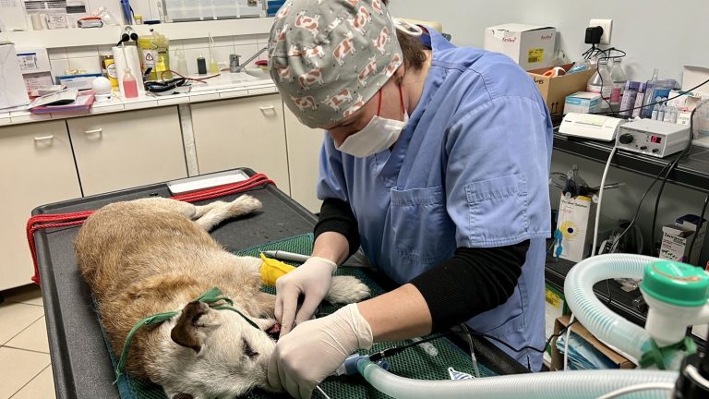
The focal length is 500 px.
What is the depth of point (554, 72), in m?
2.283
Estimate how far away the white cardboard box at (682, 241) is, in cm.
186.6
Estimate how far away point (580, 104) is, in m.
2.164
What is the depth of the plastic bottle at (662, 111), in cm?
197.1
